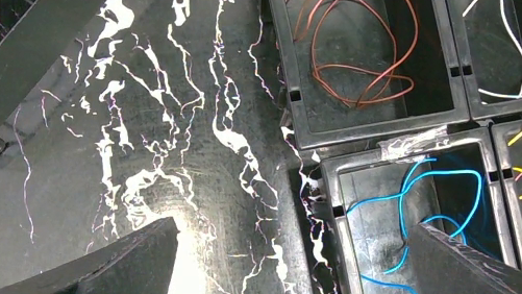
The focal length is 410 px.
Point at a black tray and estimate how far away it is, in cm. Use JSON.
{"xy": [353, 40], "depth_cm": 34.5}
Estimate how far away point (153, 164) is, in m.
0.32
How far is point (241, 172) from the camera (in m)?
0.33
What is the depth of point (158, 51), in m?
0.33
